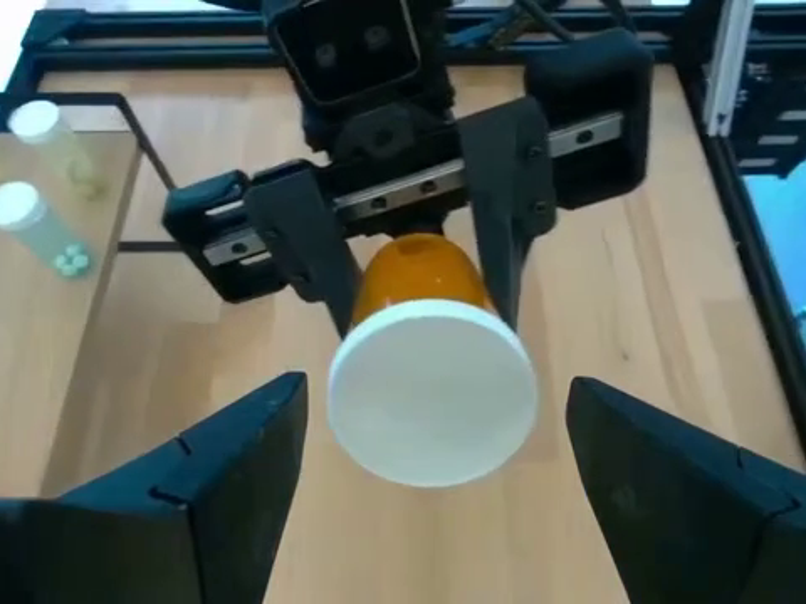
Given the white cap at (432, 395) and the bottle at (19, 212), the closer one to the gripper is the white cap.
